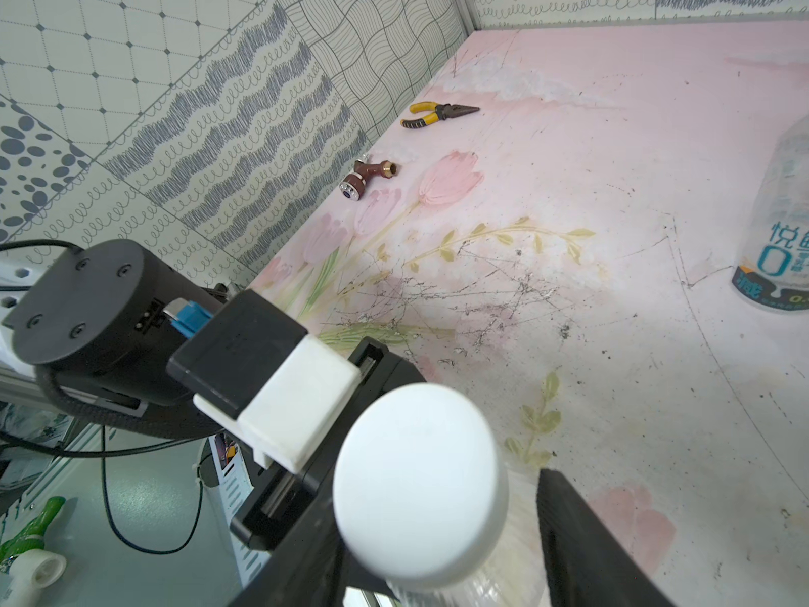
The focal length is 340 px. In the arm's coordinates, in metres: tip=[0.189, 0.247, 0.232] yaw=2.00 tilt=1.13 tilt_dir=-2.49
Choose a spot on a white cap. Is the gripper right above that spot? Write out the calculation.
White cap: pixel (419, 475)
Where the gripper would land: (445, 490)
Gap right in the picture ≈ 0.008 m (measured in the arm's xy plane; from this camera angle, the point appears left of the landing spot)
Gap up in the picture ≈ -0.002 m
Picture right, in the arm's axes = (cos(yaw), sin(yaw)) = (cos(2.00), sin(2.00)) = (-0.416, 0.909)
Picture up, in the arm's axes = (-sin(yaw), cos(yaw)) = (-0.909, -0.416)
Move = gap right × picture right + gap up × picture up = 0.008 × (-0.416, 0.909) + (-0.002) × (-0.909, -0.416) = (-0.002, 0.008) m
Target = tip + move = (0.189, 0.247) + (-0.002, 0.008) = (0.187, 0.255) m
Distance to move = √((-0.002)² + 0.008²) = 0.008 m
Lined up (within 0.02 m)? 0.008 < 0.02, so yes
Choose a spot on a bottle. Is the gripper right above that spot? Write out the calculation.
Bottle: pixel (793, 254)
Where the gripper would land: (445, 490)
Gap right in the picture ≈ 0.177 m
Gap up in the picture ≈ 0.131 m
Picture right, in the arm's axes = (cos(yaw), sin(yaw)) = (cos(2.00), sin(2.00)) = (-0.416, 0.909)
Picture up, in the arm's axes = (-sin(yaw), cos(yaw)) = (-0.909, -0.416)
Move = gap right × picture right + gap up × picture up = 0.177 × (-0.416, 0.909) + 0.131 × (-0.909, -0.416) = (-0.193, 0.106) m
Target = tip + move = (0.189, 0.247) + (-0.193, 0.106) = (-0.004, 0.353) m
Distance to move = √((-0.193)² + 0.106²) = 0.220 m
Lined up (within 0.02 m)? 0.220 ≥ 0.02, so no
